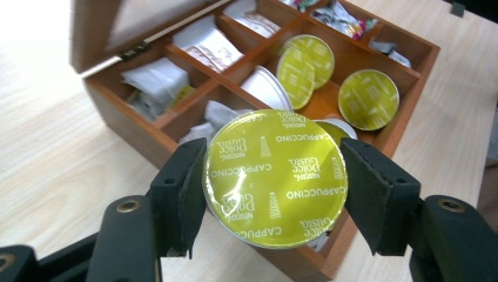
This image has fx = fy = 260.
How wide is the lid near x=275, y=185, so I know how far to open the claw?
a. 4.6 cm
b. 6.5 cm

a

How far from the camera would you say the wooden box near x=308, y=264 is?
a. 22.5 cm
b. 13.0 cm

b

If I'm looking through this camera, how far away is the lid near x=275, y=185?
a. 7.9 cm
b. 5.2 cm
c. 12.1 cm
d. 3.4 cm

a

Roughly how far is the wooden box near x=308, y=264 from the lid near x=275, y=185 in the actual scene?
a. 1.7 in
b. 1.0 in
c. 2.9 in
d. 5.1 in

c

